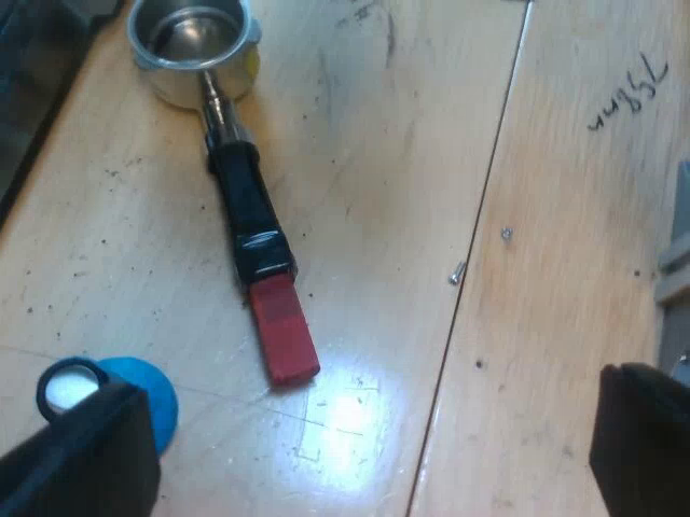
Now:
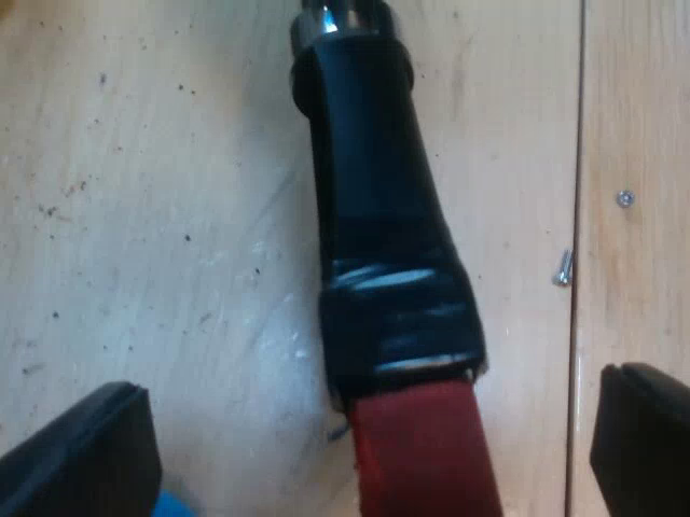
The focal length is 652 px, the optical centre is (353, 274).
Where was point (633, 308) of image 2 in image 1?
[499, 307]
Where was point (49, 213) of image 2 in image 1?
[112, 174]
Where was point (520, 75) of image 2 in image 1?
[452, 141]
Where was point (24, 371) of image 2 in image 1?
[74, 274]
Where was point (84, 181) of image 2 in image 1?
[140, 158]
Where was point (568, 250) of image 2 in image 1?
[462, 261]
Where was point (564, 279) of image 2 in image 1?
[455, 279]
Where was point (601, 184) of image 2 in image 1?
[493, 222]
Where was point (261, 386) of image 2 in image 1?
[234, 313]
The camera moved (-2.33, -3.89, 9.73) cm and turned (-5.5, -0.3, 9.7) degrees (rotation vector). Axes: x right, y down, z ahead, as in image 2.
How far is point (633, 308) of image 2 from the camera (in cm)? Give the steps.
Match in image 1: (499, 307)
Lens distortion: small
Corrected for the turn = (499, 307) rotated by (5.5, 0.3, -9.7) degrees = (501, 219)
Disparity in x = 501 - 633 = -132 px
Pixels from centre = 501 - 353 = 148 px
Depth = (focal length · move right - pixels from centre · move ahead) / disparity = (652 · (-2.33) - 148 · 9.73) / (-132) = (-1519.16 - 1440.04) / (-132) = -2959.2 / (-132) = 22.4 cm
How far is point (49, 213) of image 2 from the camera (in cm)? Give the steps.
Match in image 1: (112, 174)
Lens distortion: small
Corrected for the turn = (112, 174) rotated by (5.5, 0.3, -9.7) degrees = (93, 152)
Disparity in y = 152 - 213 = -61 px
Pixels from centre = 152 - 274 = -122 px
Depth = (focal length · move down - pixels from centre · move ahead) / disparity = (652 · (-3.89) - (-122) · 9.73) / (-61) = (-2536.28 - (-1187.06)) / (-61) = -1349.22 / (-61) = 22.1 cm
